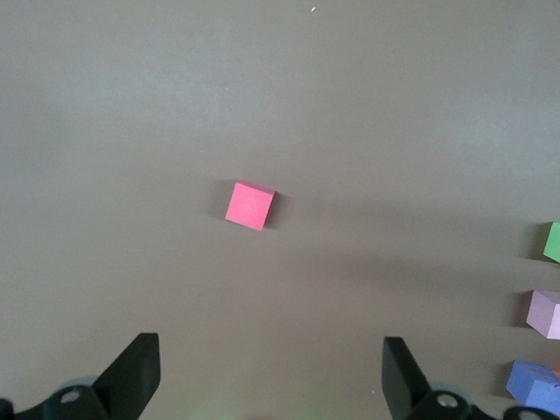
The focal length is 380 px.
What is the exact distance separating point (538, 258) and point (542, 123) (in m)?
0.23

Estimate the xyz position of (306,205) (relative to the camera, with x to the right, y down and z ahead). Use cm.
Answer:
(4.5, -0.7, 63.9)

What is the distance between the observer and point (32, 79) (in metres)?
0.62

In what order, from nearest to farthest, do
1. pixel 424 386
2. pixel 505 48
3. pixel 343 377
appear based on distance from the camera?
pixel 424 386
pixel 505 48
pixel 343 377

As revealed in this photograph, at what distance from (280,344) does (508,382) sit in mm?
427

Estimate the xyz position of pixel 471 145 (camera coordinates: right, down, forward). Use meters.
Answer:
(0.313, -0.105, 0.608)

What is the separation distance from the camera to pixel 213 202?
0.65 metres

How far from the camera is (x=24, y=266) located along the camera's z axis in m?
0.68

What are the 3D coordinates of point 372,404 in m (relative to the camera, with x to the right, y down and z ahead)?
(0.173, 0.365, 0.699)

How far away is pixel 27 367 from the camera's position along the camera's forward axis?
2.353 feet

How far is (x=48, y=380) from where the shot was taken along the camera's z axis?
2.362 ft

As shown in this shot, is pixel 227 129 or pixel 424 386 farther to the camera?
pixel 227 129

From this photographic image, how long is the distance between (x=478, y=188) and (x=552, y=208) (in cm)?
13.4

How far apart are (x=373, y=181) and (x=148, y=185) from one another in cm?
37.5

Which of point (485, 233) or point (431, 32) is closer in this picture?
point (431, 32)

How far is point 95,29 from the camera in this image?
60.6cm

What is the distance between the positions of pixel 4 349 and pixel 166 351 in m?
0.30

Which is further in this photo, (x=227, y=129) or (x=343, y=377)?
(x=343, y=377)

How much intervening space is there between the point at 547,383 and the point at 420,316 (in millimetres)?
231

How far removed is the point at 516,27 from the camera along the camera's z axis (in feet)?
1.88

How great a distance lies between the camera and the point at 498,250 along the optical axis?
0.64m

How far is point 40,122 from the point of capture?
636mm

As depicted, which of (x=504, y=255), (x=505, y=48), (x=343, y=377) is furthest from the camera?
(x=343, y=377)
